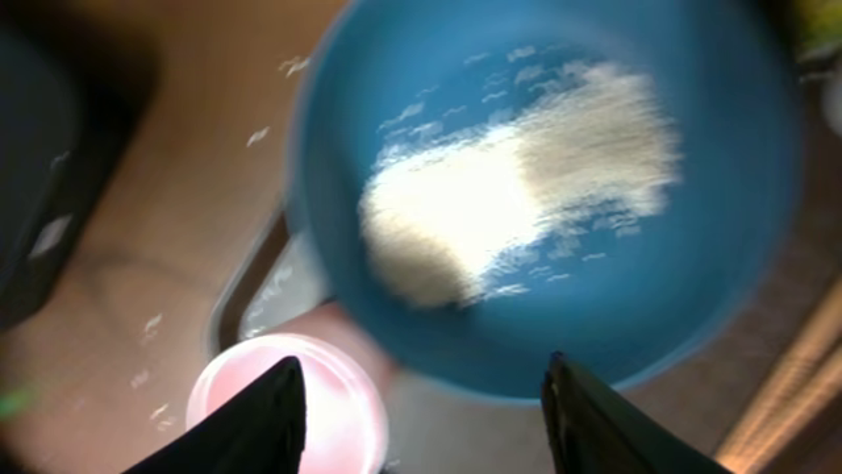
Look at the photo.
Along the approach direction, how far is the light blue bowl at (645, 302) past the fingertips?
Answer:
~0.099 m
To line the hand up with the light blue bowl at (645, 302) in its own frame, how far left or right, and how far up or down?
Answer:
right 0.108 m and down 0.041 m
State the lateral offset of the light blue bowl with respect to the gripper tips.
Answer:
right 0.108 m
